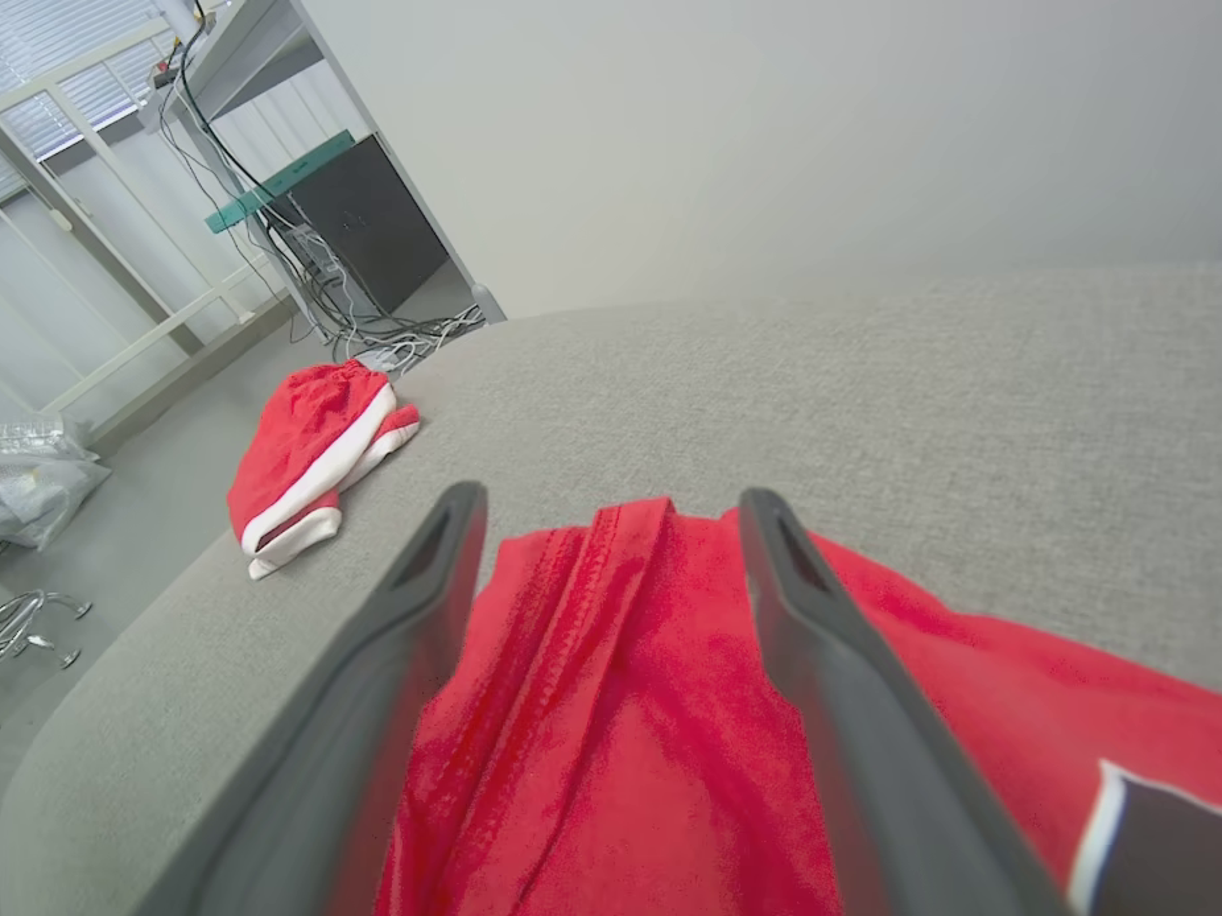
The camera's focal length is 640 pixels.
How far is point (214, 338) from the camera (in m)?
2.738
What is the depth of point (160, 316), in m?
2.631
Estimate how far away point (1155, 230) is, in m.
0.454
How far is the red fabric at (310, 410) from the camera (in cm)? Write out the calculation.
True size ≈ 12.9 cm
Endpoints: (227, 495), (357, 362)
Size in pixels = √((357 − 227)² + (495 − 362)²) = 186 px
Distance from the camera = focal length × true size ÷ size in pixels = 640 × 12.9 ÷ 186 = 44.4 cm
